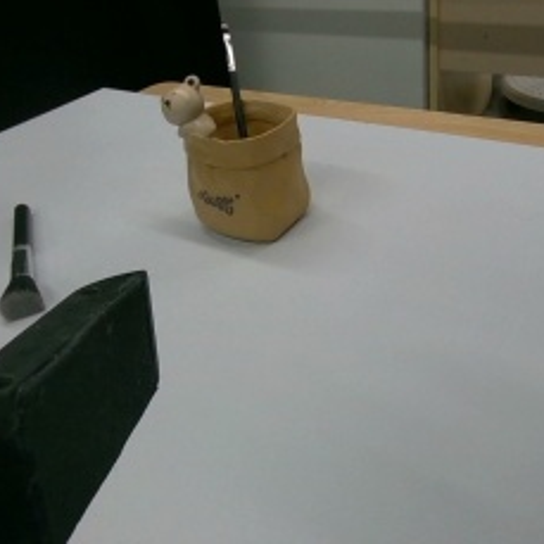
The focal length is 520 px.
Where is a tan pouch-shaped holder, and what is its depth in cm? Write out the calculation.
Pixel: (245, 172)
Opposite edges: (187, 178), (303, 166)
Apparent size = √((303 − 187)² + (178 − 166)²) = 117 px
True size ≈ 7.8 cm
Depth = focal length × true size / apparent size = 520 × 7.8 / 117 = 34.7 cm
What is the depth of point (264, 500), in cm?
20.6
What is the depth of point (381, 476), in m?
0.209
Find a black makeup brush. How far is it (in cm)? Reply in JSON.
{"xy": [20, 262], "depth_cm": 34.7}
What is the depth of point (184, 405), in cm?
24.9
